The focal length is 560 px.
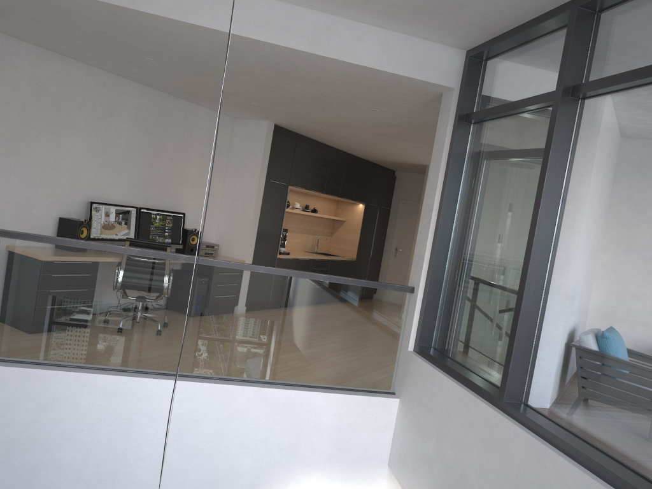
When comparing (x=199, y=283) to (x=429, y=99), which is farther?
(x=429, y=99)

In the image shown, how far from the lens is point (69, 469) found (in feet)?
12.9

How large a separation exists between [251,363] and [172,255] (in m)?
1.02

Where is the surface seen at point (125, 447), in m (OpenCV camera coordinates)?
(-1.43, 1.45, 4.03)

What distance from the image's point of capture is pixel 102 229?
623 centimetres

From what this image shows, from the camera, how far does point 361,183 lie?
1040 cm

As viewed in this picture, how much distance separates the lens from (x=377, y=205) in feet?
36.6

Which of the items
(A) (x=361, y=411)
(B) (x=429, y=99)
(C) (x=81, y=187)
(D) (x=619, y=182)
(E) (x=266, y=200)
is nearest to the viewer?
(D) (x=619, y=182)

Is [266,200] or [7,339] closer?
[7,339]

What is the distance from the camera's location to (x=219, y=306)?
13.8ft

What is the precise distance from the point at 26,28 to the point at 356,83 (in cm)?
285

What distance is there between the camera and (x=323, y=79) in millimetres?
4860

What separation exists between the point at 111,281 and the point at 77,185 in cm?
253

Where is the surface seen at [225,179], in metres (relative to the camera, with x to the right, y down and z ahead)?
(-1.44, -0.93, 8.06)

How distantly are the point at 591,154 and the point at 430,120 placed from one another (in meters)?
2.89

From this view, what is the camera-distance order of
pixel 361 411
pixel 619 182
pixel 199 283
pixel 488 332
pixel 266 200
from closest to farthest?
pixel 619 182 → pixel 488 332 → pixel 199 283 → pixel 361 411 → pixel 266 200

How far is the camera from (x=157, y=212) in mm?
6933

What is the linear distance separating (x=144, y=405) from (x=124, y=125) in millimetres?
3622

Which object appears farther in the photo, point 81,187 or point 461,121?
point 81,187

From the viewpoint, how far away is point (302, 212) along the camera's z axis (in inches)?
374

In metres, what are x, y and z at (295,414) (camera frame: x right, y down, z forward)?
(-0.23, 1.30, 4.33)

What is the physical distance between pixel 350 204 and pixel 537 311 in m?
7.67

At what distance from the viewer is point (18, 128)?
17.8ft
